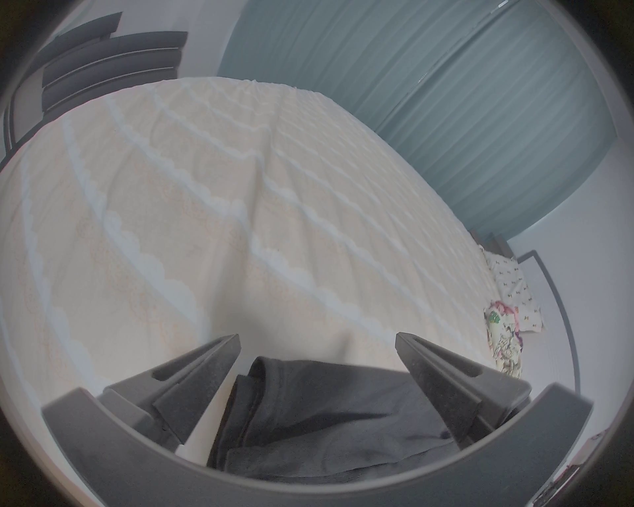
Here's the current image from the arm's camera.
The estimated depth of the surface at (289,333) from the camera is 114mm.
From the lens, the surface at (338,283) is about 162mm away.
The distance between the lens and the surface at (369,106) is 985mm.
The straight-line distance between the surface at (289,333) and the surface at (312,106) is 713mm.
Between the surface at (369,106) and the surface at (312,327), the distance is 1483mm.
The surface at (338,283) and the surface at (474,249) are 1198mm apart.
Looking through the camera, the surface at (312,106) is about 506mm away.
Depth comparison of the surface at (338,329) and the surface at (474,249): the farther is the surface at (474,249).
